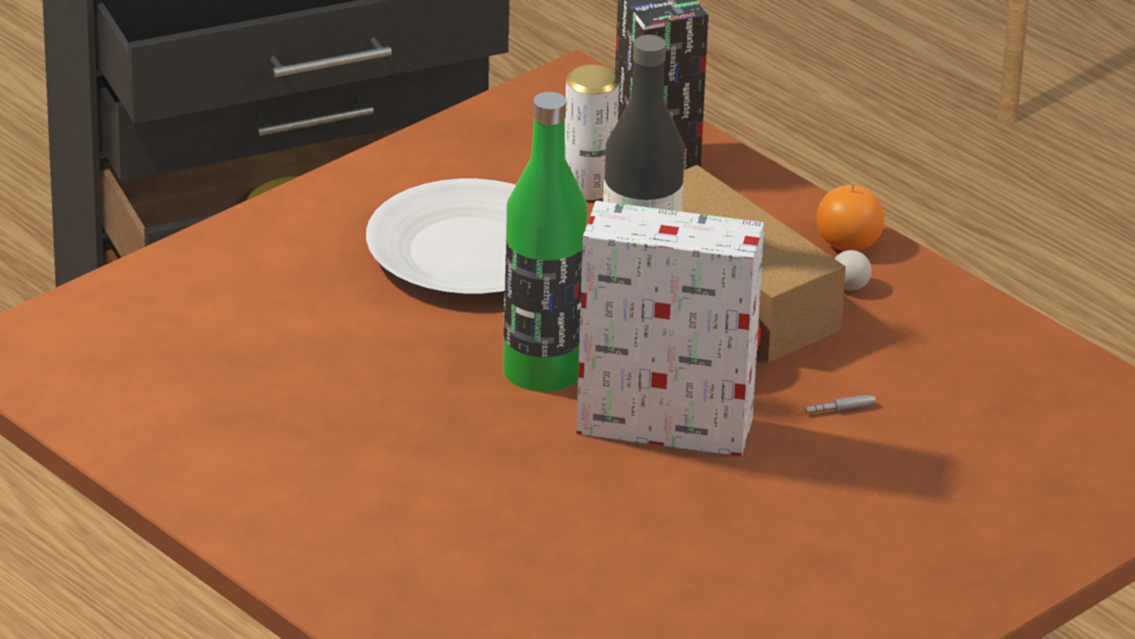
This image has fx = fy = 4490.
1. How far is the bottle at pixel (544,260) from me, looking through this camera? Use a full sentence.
From the viewpoint of this photo, the bottle at pixel (544,260) is 418 cm away.
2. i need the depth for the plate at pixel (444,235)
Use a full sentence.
The camera sees the plate at pixel (444,235) at a depth of 448 cm.
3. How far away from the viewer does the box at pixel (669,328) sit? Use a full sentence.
From the lens, the box at pixel (669,328) is about 412 cm away.
